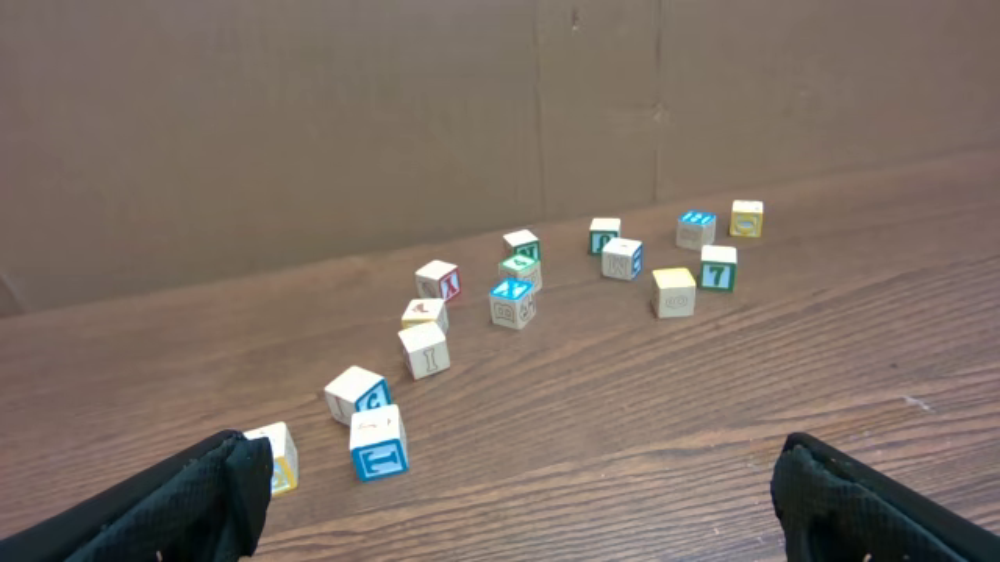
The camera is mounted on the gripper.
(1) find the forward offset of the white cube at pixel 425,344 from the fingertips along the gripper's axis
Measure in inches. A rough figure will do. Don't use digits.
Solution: ten inches
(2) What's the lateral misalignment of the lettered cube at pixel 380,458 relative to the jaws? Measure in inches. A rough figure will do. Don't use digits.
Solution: three inches to the left
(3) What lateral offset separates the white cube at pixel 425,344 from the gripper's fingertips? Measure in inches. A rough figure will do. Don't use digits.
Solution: two inches to the left
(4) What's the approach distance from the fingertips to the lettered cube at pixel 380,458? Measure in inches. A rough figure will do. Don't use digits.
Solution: six inches
